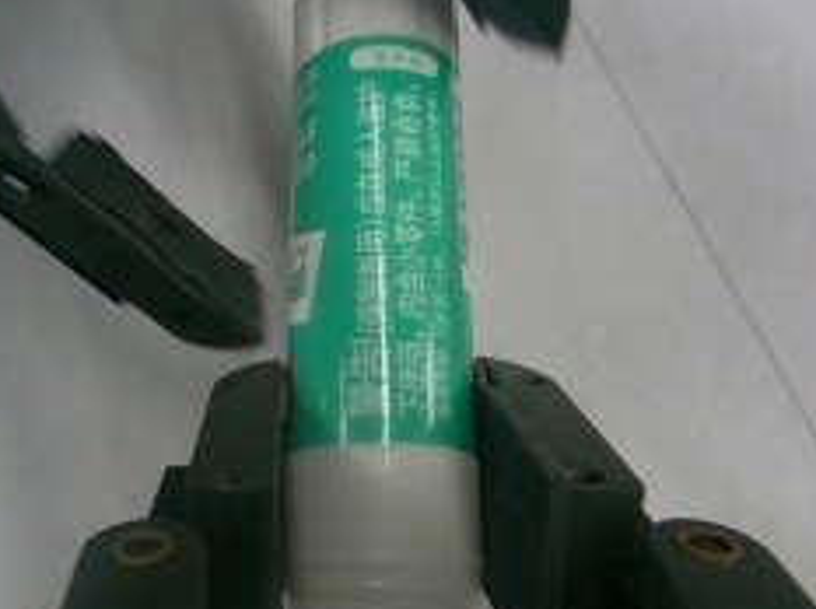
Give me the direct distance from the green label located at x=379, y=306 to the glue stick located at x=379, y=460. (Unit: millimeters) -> Roughly 16 millimeters.
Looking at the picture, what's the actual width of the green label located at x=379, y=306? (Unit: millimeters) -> Roughly 19 millimeters.
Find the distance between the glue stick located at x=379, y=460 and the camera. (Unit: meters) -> Roughly 0.076 meters.
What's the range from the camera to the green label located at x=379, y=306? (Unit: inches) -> Roughly 3.1 inches.
